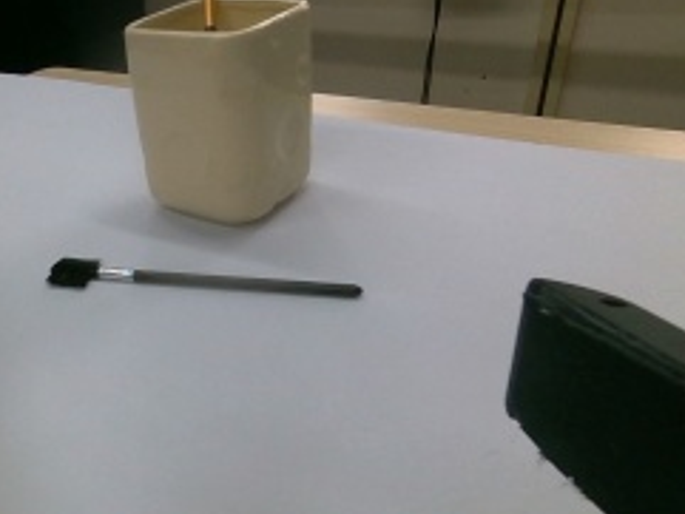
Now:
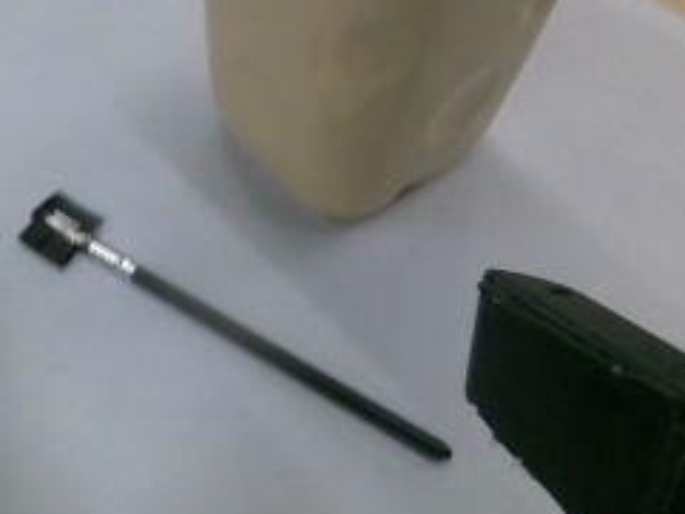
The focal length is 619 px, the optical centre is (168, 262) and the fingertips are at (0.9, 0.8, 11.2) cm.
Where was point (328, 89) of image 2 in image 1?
[220, 127]
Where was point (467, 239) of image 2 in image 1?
[327, 220]
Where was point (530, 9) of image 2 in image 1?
[299, 79]
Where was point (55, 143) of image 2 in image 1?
[48, 240]
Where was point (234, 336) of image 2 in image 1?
[211, 284]
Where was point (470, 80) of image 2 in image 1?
[287, 114]
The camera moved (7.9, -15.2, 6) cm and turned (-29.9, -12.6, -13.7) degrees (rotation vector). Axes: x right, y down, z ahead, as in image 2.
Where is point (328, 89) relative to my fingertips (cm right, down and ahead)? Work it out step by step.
Match in image 1: (220, 127)
Lens distortion: small
Corrected for the turn = (220, 127) rotated by (29.9, 12.6, 13.7) degrees = (497, -274)
Disparity in y = -274 − 89 = -363 px
Pixels from centre = -274 − 262 = -536 px
Depth = (focal length × move down − pixels from centre × move ahead) / disparity = (619 × (-15.2) − (-536) × 6) / (-363) = (-9408.8 − (-3216)) / (-363) = -6192.8 / (-363) = 17.1 cm
Right of the camera = (x − centre x) × depth / focal length = (328 − 168) × 17.1 / 619 = 4.4 cm
Down from the camera = (y − centre y) × depth / focal length = (89 − 262) × 17.1 / 619 = -4.8 cm
Offset = (right, down, depth) − fingertips = (4.4, -4.8, 17.1) − (0.9, 0.8, 11.2) = (3.5, -5.6, 5.9) cm
Between the fingers? no
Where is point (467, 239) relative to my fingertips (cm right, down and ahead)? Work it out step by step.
Match in image 1: (327, 220)
Lens distortion: small
Corrected for the turn = (327, 220) rotated by (29.9, 12.6, 13.7) degrees = (586, -98)
Disparity in y = -98 − 239 = -337 px
Pixels from centre = -98 − 262 = -360 px
Depth = (focal length × move down − pixels from centre × move ahead) / disparity = (619 × (-15.2) − (-360) × 6) / (-337) = (-9408.8 − (-2160)) / (-337) = -7248.8 / (-337) = 21.5 cm
Right of the camera = (x − centre x) × depth / focal length = (467 − 168) × 21.5 / 619 = 10.4 cm
Down from the camera = (y − centre y) × depth / focal length = (239 − 262) × 21.5 / 619 = -0.8 cm
Offset = (right, down, depth) − fingertips = (10.4, -0.8, 21.5) − (0.9, 0.8, 11.2) = (9.5, -1.6, 10.3) cm
Between the fingers? no
